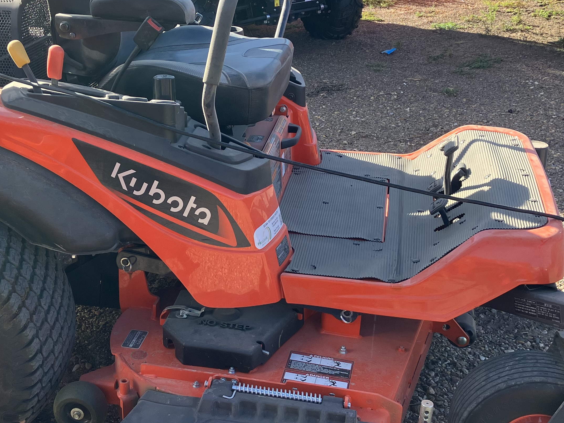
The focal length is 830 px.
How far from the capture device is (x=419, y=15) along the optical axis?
8508 millimetres

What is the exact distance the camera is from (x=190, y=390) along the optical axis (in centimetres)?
251

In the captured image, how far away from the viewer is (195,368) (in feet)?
8.28

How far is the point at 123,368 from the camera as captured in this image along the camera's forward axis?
101 inches

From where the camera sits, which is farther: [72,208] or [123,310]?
[123,310]

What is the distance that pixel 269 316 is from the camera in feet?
8.64

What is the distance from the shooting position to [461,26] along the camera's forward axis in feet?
26.3

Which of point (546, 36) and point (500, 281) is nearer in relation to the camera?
point (500, 281)

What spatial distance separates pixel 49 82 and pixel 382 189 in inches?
54.6

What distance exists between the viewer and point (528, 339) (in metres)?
3.35

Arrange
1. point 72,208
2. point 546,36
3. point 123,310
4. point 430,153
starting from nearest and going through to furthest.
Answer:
point 72,208, point 123,310, point 430,153, point 546,36

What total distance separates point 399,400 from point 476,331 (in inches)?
36.4

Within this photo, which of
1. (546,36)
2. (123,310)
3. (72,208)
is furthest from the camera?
(546,36)

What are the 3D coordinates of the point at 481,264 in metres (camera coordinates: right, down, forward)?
(0.57, 0.15, 2.42)

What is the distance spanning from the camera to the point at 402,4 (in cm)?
905

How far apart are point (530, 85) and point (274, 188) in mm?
4137

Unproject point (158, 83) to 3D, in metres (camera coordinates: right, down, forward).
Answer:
(-0.38, -0.39, 2.49)

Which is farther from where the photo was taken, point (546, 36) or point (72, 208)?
point (546, 36)

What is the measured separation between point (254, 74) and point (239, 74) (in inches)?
2.2

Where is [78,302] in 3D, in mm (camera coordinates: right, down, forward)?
(-739, 332, 2987)

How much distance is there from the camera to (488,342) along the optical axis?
3313 millimetres

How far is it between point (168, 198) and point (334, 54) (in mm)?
5110

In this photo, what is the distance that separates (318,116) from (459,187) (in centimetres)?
285
